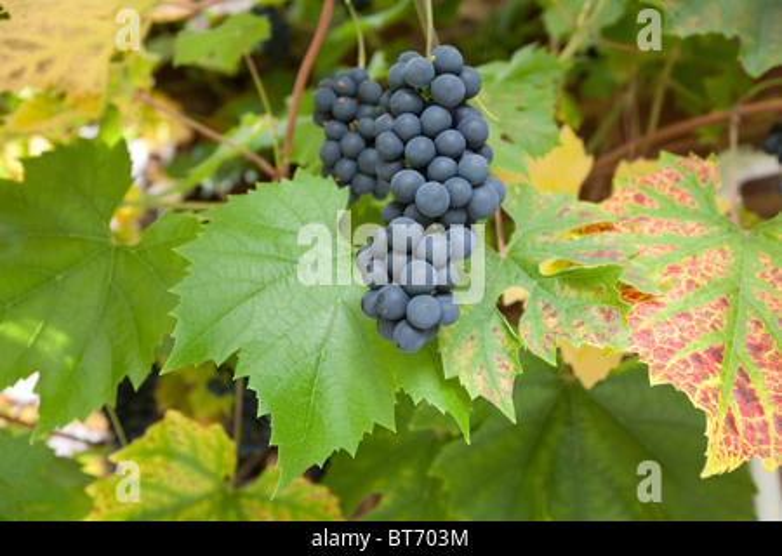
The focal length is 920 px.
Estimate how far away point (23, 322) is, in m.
0.431
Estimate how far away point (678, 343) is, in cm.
37.4
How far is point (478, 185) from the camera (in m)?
0.361
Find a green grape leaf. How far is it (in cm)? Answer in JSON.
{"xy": [589, 456], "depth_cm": 51.3}
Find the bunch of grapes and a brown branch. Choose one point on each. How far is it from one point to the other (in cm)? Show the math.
Bunch of grapes: pixel (435, 143), depth ≈ 36.3 cm
Brown branch: pixel (207, 134), depth ≈ 50.7 cm
Gap in the image plane ≈ 12.1 cm
Depth gap = 50.7 − 36.3 = 14.4 cm
Total distance = √(gap in the image plane² + depth gap²) = √(12.1² + 14.4²) = 18.8 cm
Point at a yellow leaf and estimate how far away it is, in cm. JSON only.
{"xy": [562, 165], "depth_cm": 47.7}
